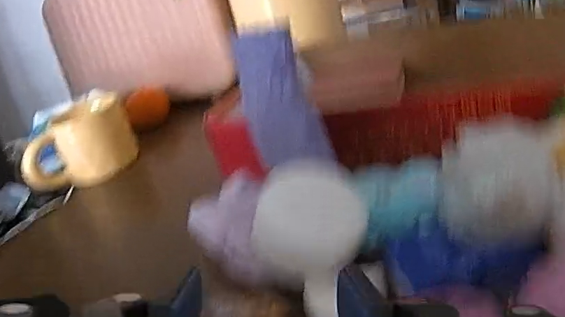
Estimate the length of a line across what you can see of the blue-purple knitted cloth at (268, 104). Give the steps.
Physical span: about 4.0 cm
Edge pixels: (243, 113), (304, 92)
Apparent span = sqrt((304 - 243)^2 + (113 - 92)^2) = 65 px
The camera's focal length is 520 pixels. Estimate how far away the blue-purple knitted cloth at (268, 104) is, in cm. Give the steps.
Depth = focal length * physical span / apparent span = 520 * 4.0 / 65 = 32.0 cm
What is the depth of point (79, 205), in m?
0.540
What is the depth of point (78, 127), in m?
0.567
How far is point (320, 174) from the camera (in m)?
0.286
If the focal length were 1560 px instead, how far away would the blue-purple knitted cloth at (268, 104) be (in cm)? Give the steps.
Depth = focal length * physical span / apparent span = 1560 * 4.0 / 65 = 96.0 cm
